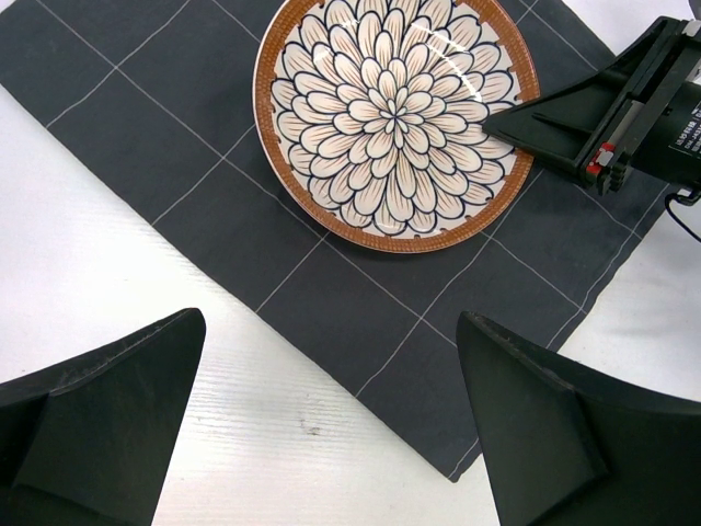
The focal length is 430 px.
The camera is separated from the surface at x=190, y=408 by 31 centimetres.
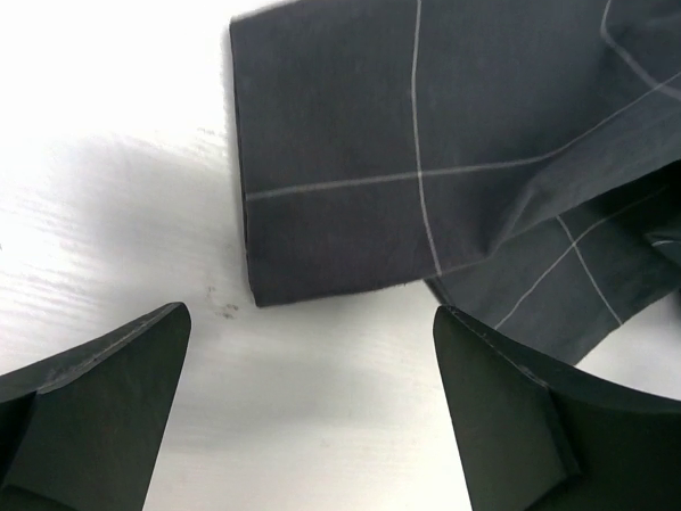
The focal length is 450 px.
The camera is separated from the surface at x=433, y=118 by 19 centimetres.
